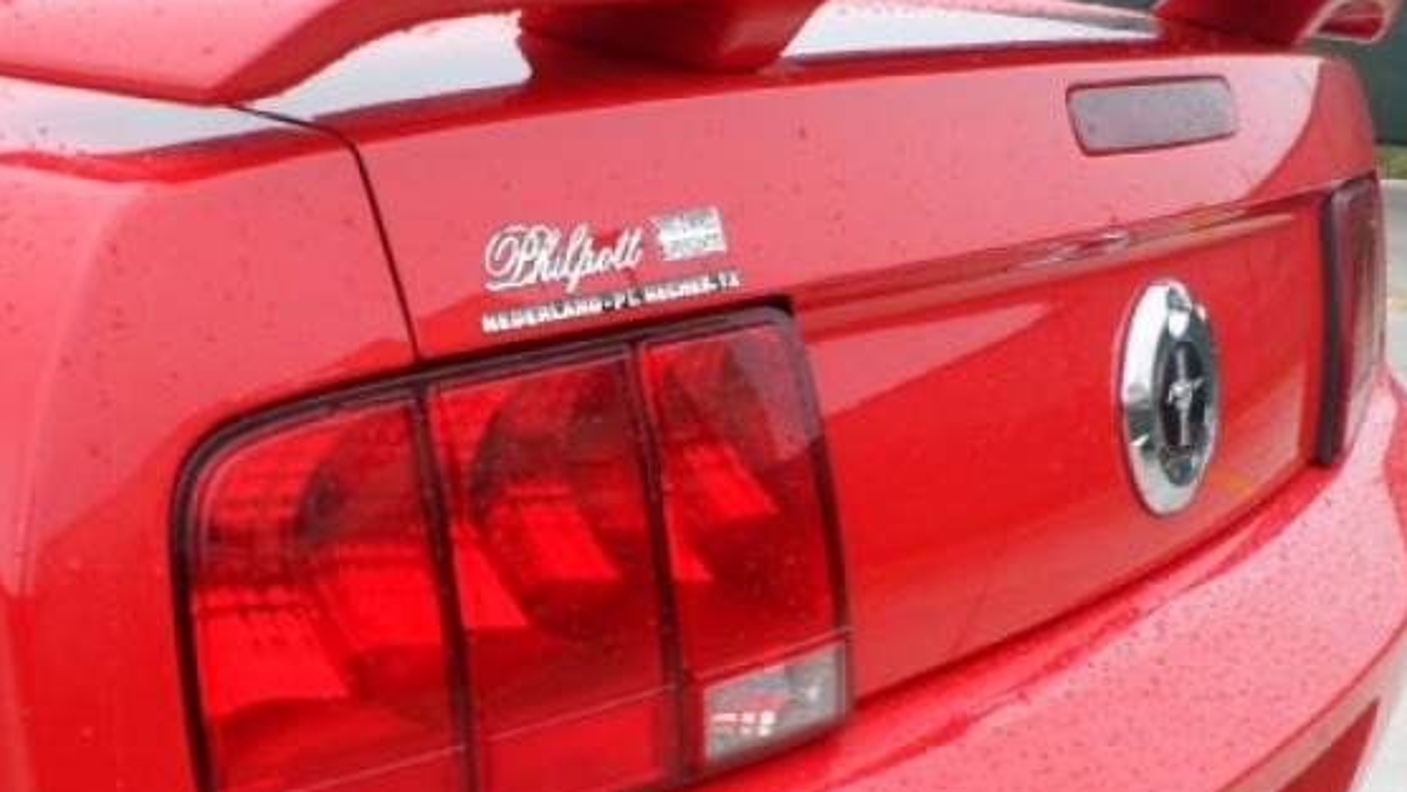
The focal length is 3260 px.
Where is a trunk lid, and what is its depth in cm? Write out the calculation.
Pixel: (897, 261)
Edge pixels: (277, 105), (1317, 352)
Size in the image = √((1317 − 277)² + (352 − 105)²) = 1069 px
Physical size ≈ 89.4 cm
Depth = focal length × physical size / size in the image = 3260 × 89.4 / 1069 = 272.6 cm
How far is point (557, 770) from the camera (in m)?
2.446
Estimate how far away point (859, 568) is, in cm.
264.2
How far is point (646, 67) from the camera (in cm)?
258.4
